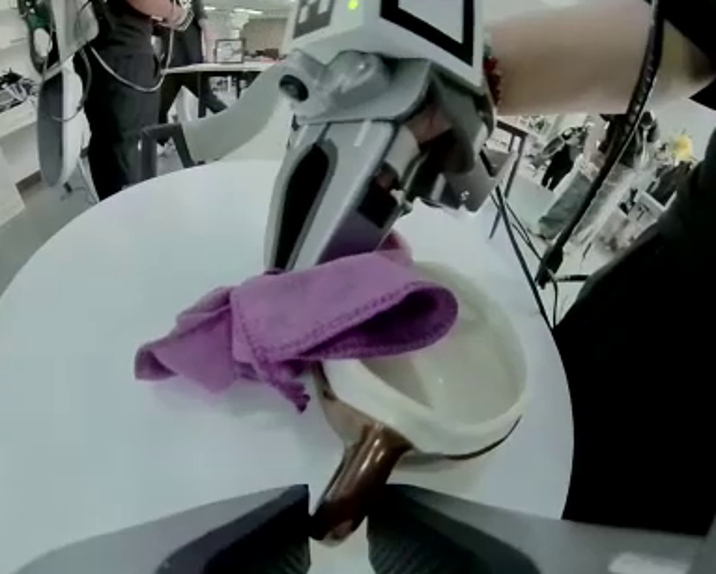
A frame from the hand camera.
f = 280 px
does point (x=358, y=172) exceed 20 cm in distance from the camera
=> no
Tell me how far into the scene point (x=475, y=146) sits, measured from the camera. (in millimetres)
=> 128 mm
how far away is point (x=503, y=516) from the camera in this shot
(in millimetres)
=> 58 mm
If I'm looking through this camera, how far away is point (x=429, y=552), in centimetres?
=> 5.6 cm
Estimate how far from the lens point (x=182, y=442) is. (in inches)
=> 4.8 in
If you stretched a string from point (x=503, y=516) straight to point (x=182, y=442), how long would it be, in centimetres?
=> 15.7 cm
